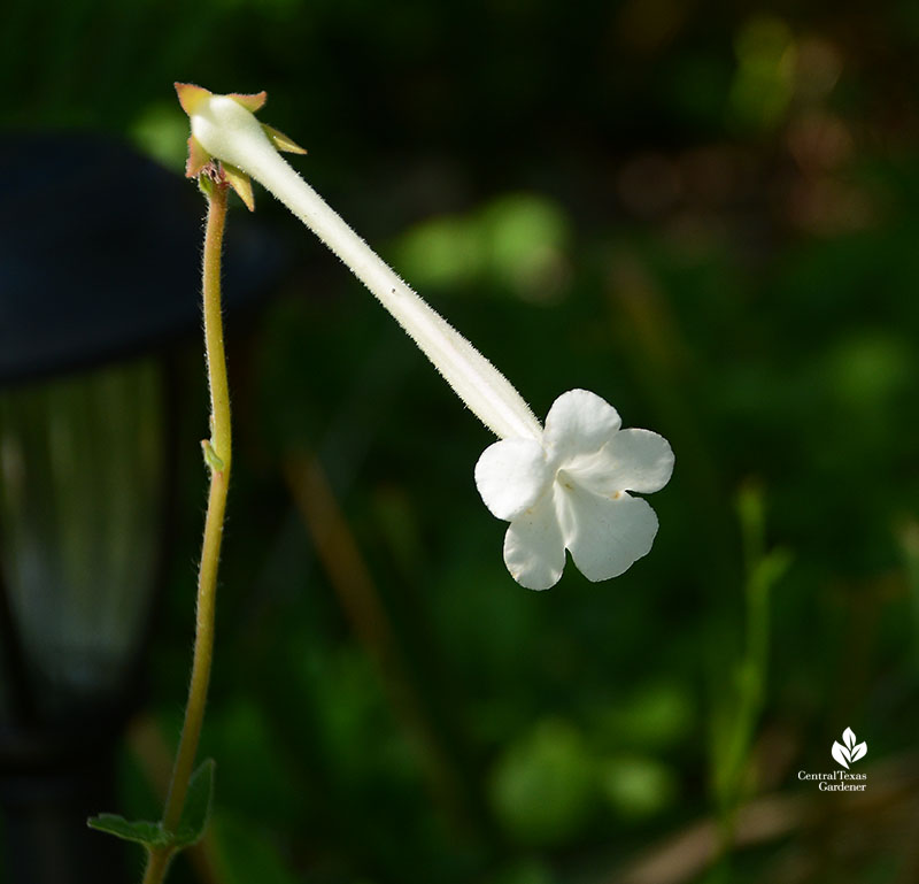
the camera and the flower petal at column 535, row 546 more than 30 cm apart? no
the camera and the long white flower tube at column 527, row 456 more than 53 cm apart? no
the camera and the surface at column 133, row 292 more than 20 cm apart? yes
the camera and the surface at column 75, row 273 more than 16 cm apart? yes
the camera and the small green leaf at column 197, row 806 more than 60 cm apart? no
the camera and the surface at column 550, row 451 more than 50 cm apart? no
